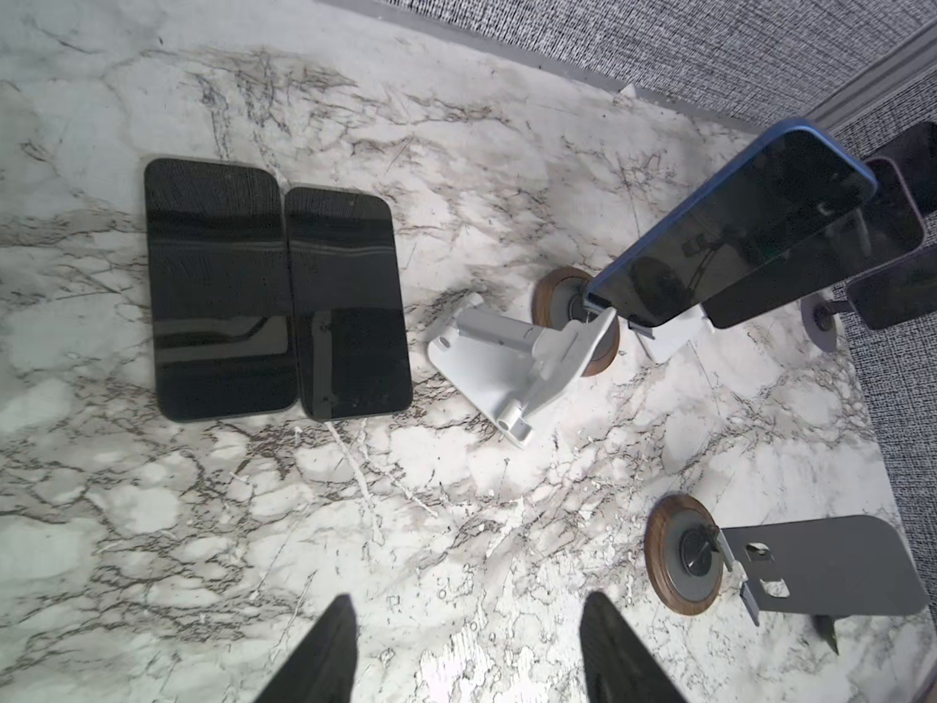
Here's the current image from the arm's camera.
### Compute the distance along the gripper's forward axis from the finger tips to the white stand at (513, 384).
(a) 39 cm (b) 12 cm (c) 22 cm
(c) 22 cm

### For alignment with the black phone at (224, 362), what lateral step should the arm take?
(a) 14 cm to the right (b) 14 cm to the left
(b) 14 cm to the left

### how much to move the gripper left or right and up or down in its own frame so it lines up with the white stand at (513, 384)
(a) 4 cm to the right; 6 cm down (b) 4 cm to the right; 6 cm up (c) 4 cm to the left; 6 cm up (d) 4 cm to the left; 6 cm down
(a) 4 cm to the right; 6 cm down

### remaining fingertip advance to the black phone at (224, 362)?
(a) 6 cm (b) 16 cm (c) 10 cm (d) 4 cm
(b) 16 cm

